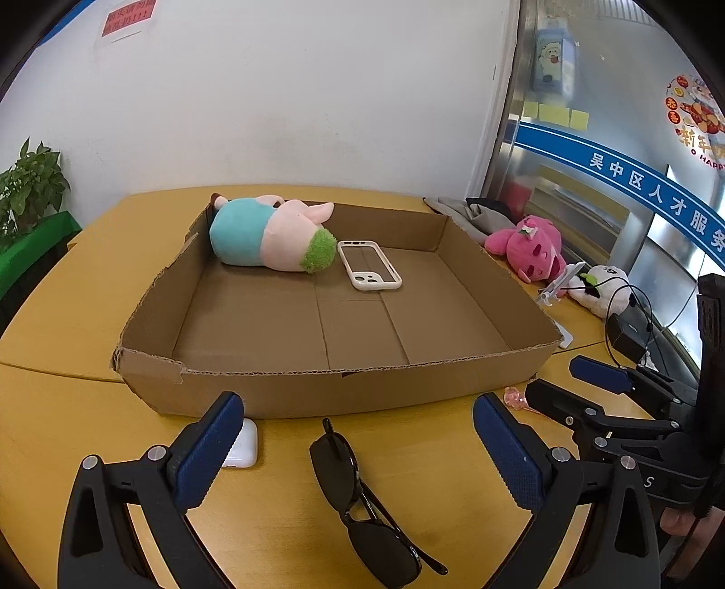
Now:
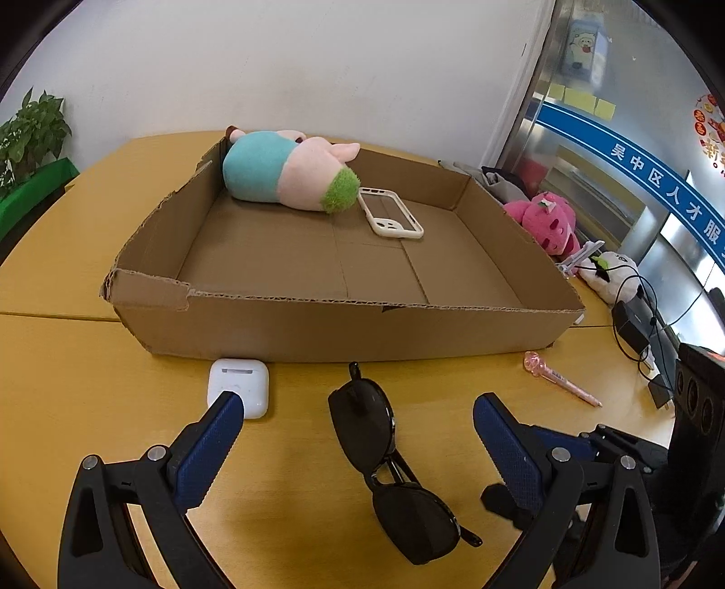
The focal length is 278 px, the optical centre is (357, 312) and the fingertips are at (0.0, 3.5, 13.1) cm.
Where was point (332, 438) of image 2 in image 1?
[314, 482]
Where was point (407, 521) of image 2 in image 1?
[377, 551]
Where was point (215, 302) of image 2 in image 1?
[204, 378]
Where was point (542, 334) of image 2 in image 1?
[518, 371]
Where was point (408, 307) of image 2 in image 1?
[367, 371]
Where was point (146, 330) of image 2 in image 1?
[151, 396]
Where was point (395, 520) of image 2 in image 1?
[370, 551]
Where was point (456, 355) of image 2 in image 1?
[434, 400]
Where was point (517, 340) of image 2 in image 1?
[494, 379]
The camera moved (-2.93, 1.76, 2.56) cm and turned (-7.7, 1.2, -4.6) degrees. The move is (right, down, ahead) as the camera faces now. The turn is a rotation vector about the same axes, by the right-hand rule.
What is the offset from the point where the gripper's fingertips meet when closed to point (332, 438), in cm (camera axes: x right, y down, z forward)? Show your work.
Same point in image 1: (314, 482)
Lens distortion: too large to triangulate
Estimated depth ≈ 17.5 cm
Right of the camera ≈ -1.6 cm
Down from the camera ≈ 8.6 cm
From the fingertips = (right, down, depth) - fingertips = (-1.6, 8.6, 17.5) - (0.0, 3.5, 13.1) = (-1.6, 5.1, 4.4) cm
Between the fingers? no
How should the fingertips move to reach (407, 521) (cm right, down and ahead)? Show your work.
Same point in image 1: (377, 551)
Lens distortion: too large to triangulate
Estimated depth ≈ 12.4 cm
Right of the camera ≈ 2.8 cm
Down from the camera ≈ 11.9 cm
From the fingertips = (right, down, depth) - fingertips = (2.8, 11.9, 12.4) - (0.0, 3.5, 13.1) = (2.8, 8.4, -0.7) cm
Between the fingers? no
